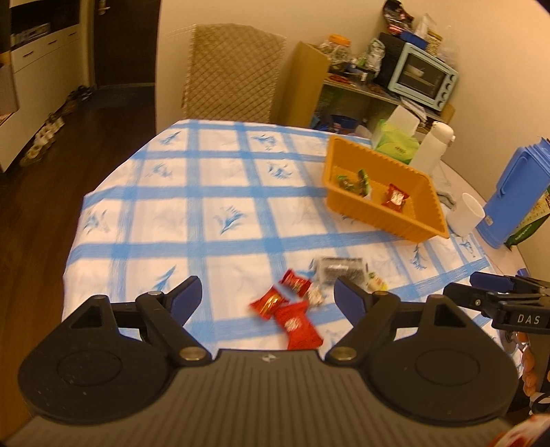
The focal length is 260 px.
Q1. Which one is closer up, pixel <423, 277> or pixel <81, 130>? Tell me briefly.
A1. pixel <423, 277>

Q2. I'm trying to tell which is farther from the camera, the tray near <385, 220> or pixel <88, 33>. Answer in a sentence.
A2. Pixel <88, 33> is the more distant one.

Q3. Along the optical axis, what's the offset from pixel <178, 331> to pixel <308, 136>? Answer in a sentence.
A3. The gap is 582 millimeters.

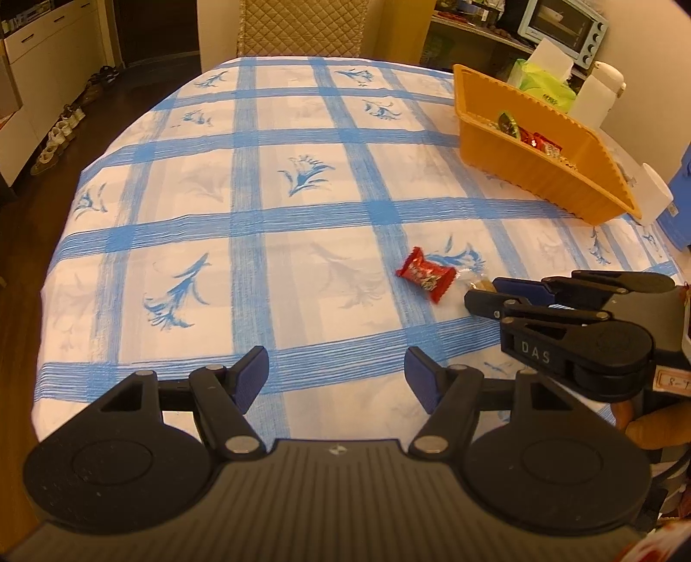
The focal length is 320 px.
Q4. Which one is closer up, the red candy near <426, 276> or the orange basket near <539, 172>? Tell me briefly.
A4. the red candy

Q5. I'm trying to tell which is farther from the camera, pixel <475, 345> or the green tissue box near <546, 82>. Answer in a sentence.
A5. The green tissue box near <546, 82> is the more distant one.

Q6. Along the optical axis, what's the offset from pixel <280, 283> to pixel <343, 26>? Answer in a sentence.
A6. The gap is 640 millimeters.

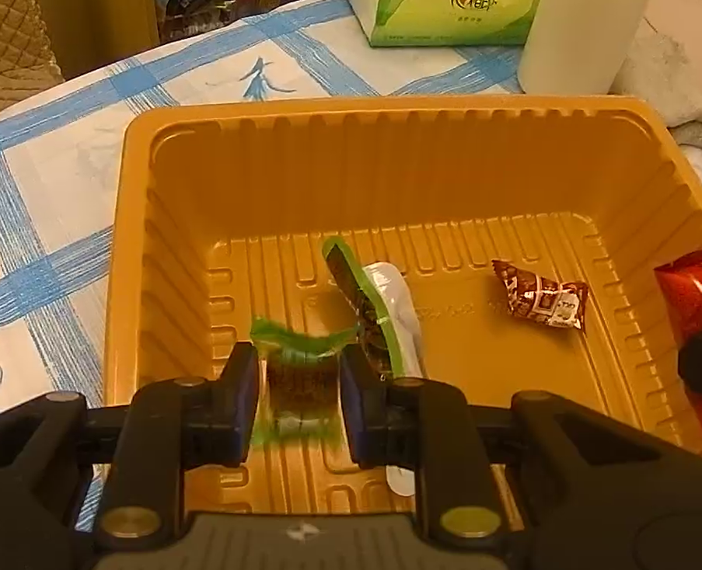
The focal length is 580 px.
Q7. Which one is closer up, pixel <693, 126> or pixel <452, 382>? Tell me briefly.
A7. pixel <452, 382>

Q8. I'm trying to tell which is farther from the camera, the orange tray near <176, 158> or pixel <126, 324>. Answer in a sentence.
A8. The orange tray near <176, 158> is the more distant one.

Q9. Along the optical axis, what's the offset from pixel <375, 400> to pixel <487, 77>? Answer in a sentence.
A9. The gap is 280 millimeters.

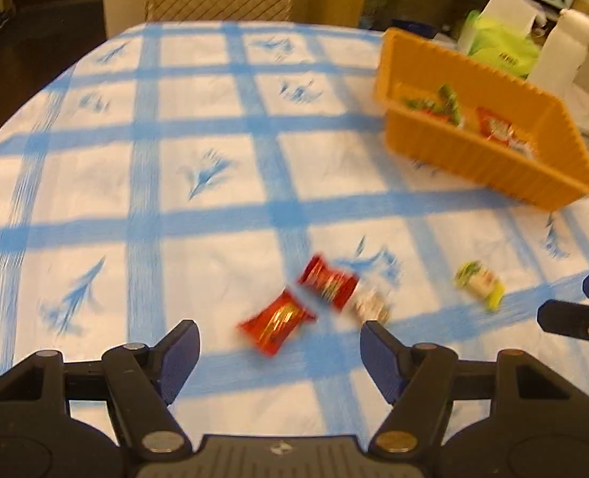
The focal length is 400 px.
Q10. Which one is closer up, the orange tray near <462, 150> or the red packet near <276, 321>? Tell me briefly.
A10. the red packet

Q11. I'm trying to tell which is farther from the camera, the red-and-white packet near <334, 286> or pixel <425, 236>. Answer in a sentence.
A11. Pixel <425, 236> is the more distant one.

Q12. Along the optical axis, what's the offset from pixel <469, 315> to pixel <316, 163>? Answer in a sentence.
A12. The gap is 74 millimeters.

